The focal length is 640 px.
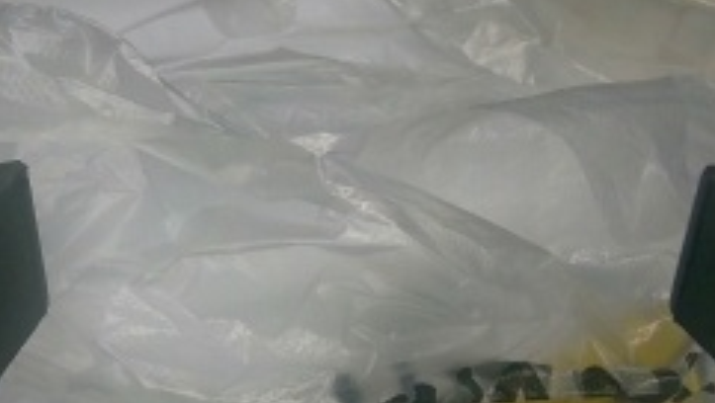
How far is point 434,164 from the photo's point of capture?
0.439 feet

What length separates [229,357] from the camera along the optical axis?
0.12 m

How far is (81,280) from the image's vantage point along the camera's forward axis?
0.12m

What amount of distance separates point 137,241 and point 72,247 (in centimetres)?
1.4

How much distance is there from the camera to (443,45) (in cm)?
30.6

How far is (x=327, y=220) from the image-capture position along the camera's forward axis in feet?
0.38

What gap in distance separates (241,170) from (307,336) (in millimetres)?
34

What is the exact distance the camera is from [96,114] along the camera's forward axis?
11.1 cm

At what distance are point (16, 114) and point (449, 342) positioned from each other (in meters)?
0.09

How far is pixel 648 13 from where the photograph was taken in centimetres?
31.5

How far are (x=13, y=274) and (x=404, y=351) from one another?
0.07 meters

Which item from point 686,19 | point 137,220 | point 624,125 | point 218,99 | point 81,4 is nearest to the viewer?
point 137,220

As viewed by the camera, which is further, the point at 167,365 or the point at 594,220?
the point at 594,220

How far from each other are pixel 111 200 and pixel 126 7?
128 millimetres

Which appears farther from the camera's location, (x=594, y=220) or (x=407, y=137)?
(x=594, y=220)

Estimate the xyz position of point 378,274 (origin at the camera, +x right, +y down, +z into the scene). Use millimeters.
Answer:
(4, 14, 121)

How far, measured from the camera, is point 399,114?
11.54 inches

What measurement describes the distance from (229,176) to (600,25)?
0.894 feet

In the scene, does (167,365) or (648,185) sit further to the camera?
(648,185)

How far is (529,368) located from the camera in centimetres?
15.0

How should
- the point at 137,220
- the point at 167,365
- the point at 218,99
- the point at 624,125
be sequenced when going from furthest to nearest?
the point at 218,99, the point at 624,125, the point at 137,220, the point at 167,365

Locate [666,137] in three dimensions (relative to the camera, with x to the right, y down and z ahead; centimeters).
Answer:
(8.3, -1.7, 17.9)

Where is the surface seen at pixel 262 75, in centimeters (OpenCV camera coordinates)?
(-4.4, -5.8, 29.5)
